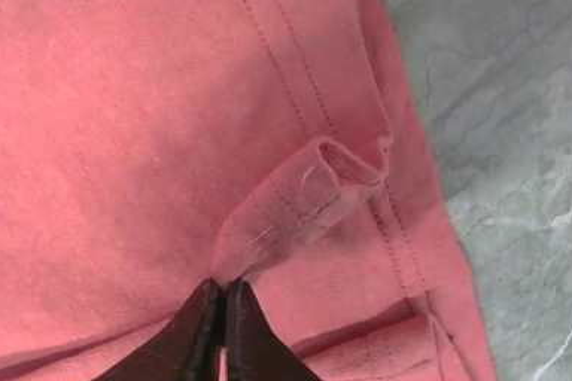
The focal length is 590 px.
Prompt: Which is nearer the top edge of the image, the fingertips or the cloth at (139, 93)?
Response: The cloth at (139, 93) is nearer the top of the image than the fingertips.

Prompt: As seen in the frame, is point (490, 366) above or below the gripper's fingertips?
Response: Point (490, 366) appears below the gripper's fingertips in the frame.

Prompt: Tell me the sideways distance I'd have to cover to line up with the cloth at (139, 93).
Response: About 2.1 centimeters left.

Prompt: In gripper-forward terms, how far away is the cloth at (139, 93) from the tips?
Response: Roughly 3.6 centimeters ahead of the tips.

